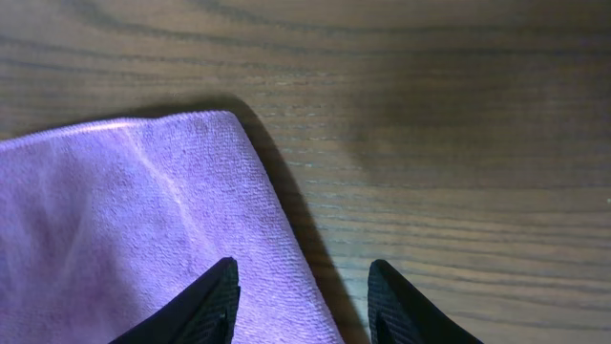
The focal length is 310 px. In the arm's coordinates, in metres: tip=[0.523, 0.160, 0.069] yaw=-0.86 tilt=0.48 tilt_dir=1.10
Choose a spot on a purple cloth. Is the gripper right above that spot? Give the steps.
Purple cloth: pixel (138, 199)
Going straight down, the gripper lands at: (330, 236)
Gap right in the picture ~ -0.120 m
Gap up in the picture ~ 0.019 m
Picture right, in the arm's axes = (cos(yaw), sin(yaw)) = (cos(-0.86), sin(-0.86)) = (0.652, -0.758)
Picture up, in the arm's axes = (-sin(yaw), cos(yaw)) = (0.758, 0.652)
Move = gap right * picture right + gap up * picture up = -0.120 * (0.652, -0.758) + 0.019 * (0.758, 0.652) = (-0.064, 0.103) m
New position = tip + move = (0.523, 0.160) + (-0.064, 0.103) = (0.459, 0.263) m
Distance to move = sqrt((-0.064)**2 + 0.103**2) = 0.121 m
Lined up (within 0.02 m)? 0.121 >= 0.02, so no
